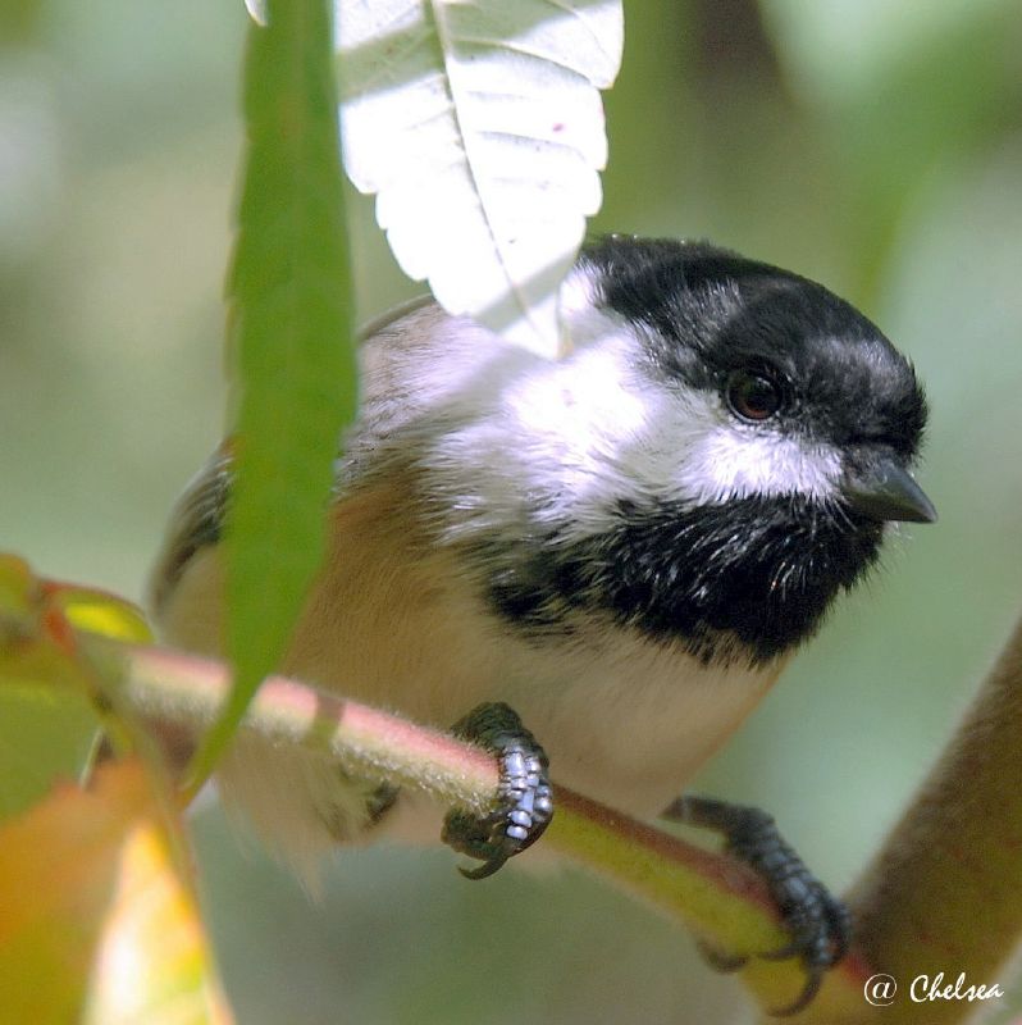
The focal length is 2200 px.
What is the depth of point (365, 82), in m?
0.144
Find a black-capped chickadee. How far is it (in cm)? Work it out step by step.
Location: (580, 532)
Edges: (222, 769), (900, 359)
Size in pixels = sqrt((900 - 222)**2 + (769 - 359)**2) = 792 px
Actual size ~ 7.2 cm
Depth = focal length * actual size / size in pixels = 2200 * 7.2 / 792 = 20.0 cm
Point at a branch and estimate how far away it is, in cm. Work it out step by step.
Location: (471, 784)
Edges: (94, 637), (862, 970)
Size in pixels = sqrt((862 - 94)**2 + (970 - 637)**2) = 837 px
Actual size ~ 5.7 cm
Depth = focal length * actual size / size in pixels = 2200 * 5.7 / 837 = 15.0 cm
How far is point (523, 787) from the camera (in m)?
0.181
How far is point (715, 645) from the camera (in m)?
0.199
